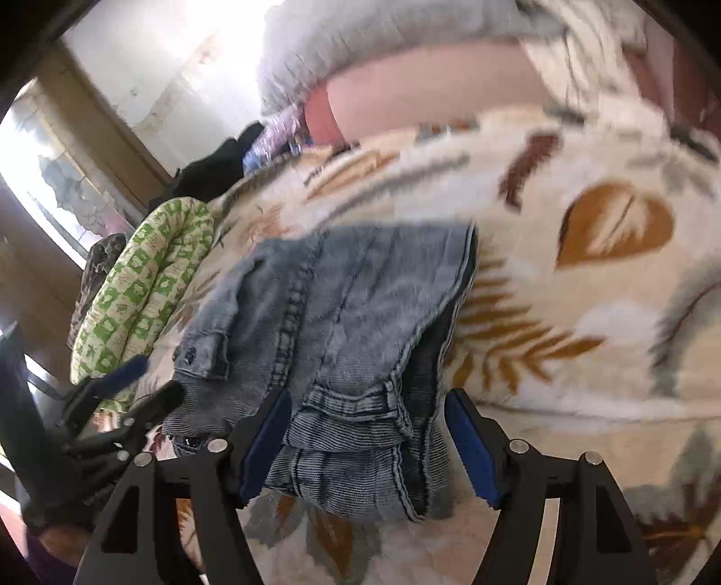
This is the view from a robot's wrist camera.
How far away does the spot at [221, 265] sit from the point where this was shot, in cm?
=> 43.4 centimetres.
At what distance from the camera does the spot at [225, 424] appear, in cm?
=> 14.4 centimetres.
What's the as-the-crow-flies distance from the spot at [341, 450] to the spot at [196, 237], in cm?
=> 55.7 centimetres.
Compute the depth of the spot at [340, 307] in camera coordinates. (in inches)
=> 6.5 inches.
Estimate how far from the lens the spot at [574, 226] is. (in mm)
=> 184 millimetres.
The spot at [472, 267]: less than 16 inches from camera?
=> Yep.
